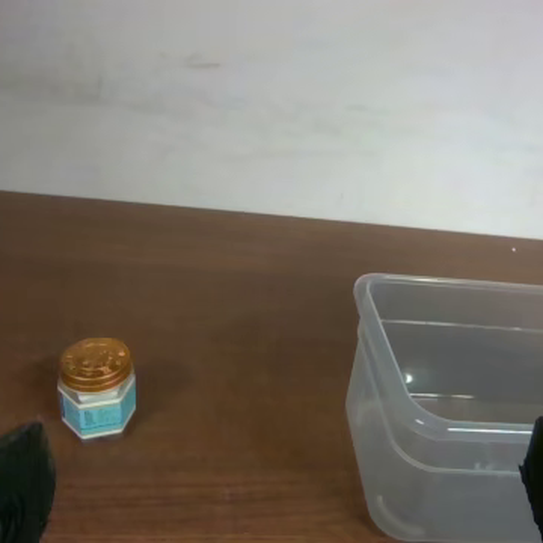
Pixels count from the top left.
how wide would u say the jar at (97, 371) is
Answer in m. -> about 0.042 m
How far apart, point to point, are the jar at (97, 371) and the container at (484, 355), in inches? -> about 10.2 in
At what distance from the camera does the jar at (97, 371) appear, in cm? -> about 27.7 cm
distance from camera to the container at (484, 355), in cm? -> about 34.9 cm
